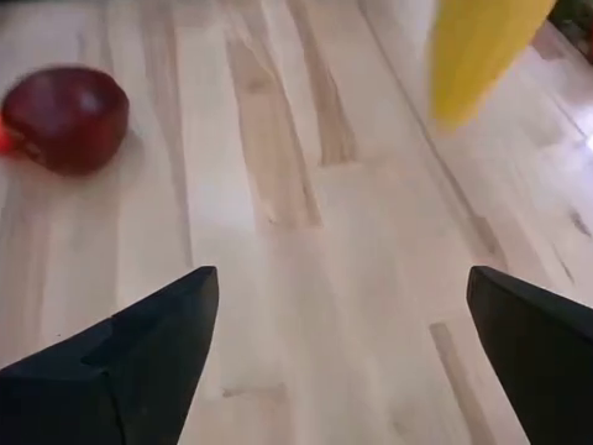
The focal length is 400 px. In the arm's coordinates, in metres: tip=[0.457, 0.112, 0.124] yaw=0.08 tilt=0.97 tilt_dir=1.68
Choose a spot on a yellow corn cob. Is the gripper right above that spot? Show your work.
Yellow corn cob: pixel (483, 29)
Where the gripper would land: (343, 391)
Error right in the picture ≈ 0.049 m
Error up in the picture ≈ 0.089 m
Picture right, in the arm's axes = (cos(yaw), sin(yaw)) = (cos(0.08), sin(0.08)) = (0.997, 0.080)
Picture up, in the arm's axes = (-sin(yaw), cos(yaw)) = (-0.080, 0.997)
Move = error right * picture right + error up * picture up = 0.049 * (0.997, 0.080) + 0.089 * (-0.080, 0.997) = (0.042, 0.093) m
New position = tip + move = (0.457, 0.112) + (0.042, 0.093) = (0.499, 0.205) m
Distance to move = sqrt(0.042^2 + 0.093^2) = 0.102 m
Lined up (within 0.02 m)? 0.102 >= 0.02, so no
